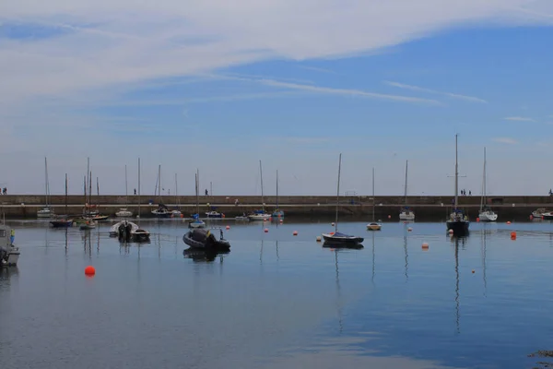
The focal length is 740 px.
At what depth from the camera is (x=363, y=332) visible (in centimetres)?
2816

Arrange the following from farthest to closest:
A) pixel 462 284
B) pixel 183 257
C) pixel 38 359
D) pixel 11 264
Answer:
pixel 183 257
pixel 11 264
pixel 462 284
pixel 38 359

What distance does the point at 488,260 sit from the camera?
57000mm

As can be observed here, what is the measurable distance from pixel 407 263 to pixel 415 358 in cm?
3149

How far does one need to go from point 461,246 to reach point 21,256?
3952cm

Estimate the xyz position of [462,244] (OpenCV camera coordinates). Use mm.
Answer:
(18190, 5913, 72875)

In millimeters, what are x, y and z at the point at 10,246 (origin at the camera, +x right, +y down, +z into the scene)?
(-17623, 4123, 49312)

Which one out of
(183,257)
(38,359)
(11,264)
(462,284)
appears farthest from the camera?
(183,257)

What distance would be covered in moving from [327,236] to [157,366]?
154ft

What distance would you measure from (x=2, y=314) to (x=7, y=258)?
17.8 m

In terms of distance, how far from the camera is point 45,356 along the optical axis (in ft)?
80.6

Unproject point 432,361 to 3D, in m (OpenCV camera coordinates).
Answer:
(5.00, 5.65, 23.80)

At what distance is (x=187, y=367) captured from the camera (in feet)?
75.9

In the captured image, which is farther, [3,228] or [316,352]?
[3,228]

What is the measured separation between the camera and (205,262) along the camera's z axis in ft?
185

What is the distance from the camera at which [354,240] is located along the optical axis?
68062mm

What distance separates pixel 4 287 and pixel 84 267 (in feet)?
36.5

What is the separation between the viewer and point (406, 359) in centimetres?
2409

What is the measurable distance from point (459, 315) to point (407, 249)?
1417 inches

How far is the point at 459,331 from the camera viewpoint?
2827 cm

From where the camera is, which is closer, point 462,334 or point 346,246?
point 462,334

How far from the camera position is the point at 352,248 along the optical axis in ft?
222

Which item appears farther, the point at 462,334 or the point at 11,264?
the point at 11,264
